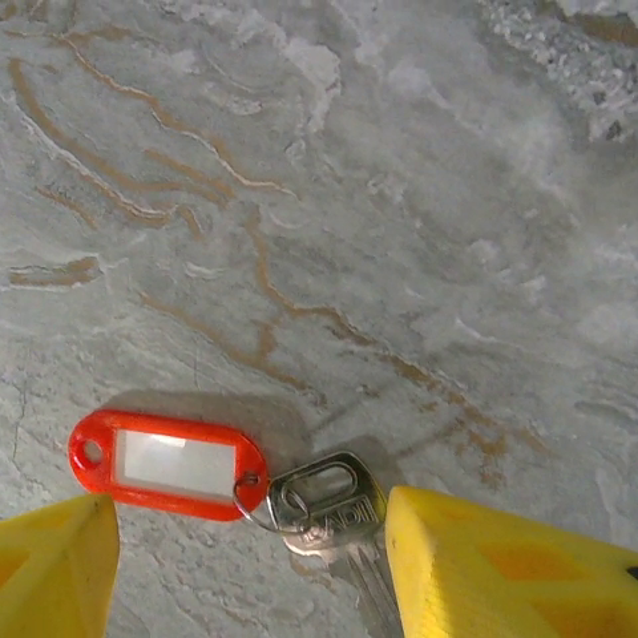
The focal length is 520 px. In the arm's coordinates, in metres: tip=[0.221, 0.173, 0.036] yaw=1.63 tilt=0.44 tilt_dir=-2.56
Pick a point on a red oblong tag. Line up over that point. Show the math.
Red oblong tag: at (168, 463)
Where the gripper would land: (274, 473)
Offset right in the image ≈ -0.024 m
Offset up in the image ≈ 0.000 m
Image right, in the arm's axes = (cos(yaw), sin(yaw)) = (cos(1.63), sin(1.63)) = (-0.059, 0.998)
Image up, in the arm's axes = (-sin(yaw), cos(yaw)) = (-0.998, -0.059)
Move = offset right × image right + offset up × image up = -0.024 × (-0.059, 0.998) + 0.000 × (-0.998, -0.059) = (0.001, -0.024) m
New position = tip + move = (0.221, 0.173) + (0.001, -0.024) = (0.222, 0.149) m
Distance to move = √(0.001² + (-0.024)²) = 0.024 m
Lined up before moving (within 0.02 m)? 0.024 ≥ 0.02, so no
